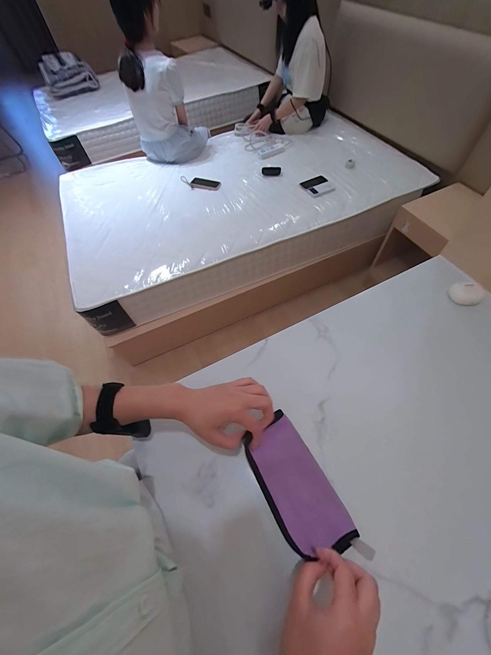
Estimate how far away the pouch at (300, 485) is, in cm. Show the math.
Opposite edges: (264, 432), (341, 554)
True size ≈ 21.7 cm
Size in the image = √((341 - 264)² + (554 - 432)²) = 144 px
Focal length ≈ 260 px
Distance = focal length · true size / size in the image = 260 · 21.7 / 144 = 39.2 cm
